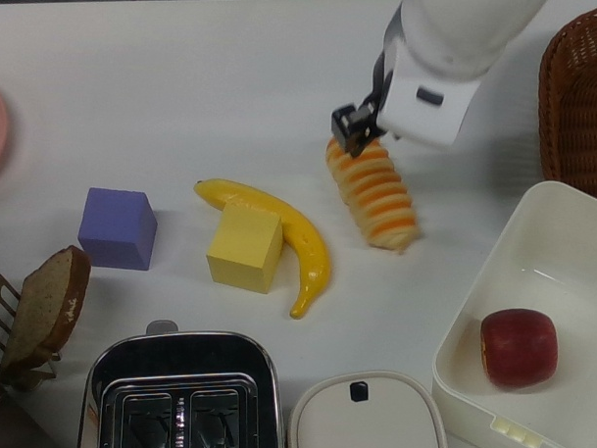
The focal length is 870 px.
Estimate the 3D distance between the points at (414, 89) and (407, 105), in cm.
1.4
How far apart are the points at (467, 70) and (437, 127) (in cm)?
4.9
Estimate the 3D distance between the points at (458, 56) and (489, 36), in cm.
3.8
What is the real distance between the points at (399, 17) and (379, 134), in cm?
15.6
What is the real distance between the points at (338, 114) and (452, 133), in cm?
13.6
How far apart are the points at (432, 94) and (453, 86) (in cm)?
1.8
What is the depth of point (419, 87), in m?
0.680
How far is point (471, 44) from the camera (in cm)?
63.3
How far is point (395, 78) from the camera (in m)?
0.677
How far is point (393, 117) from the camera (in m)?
0.678
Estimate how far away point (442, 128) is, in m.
0.685
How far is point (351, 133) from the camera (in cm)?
78.3
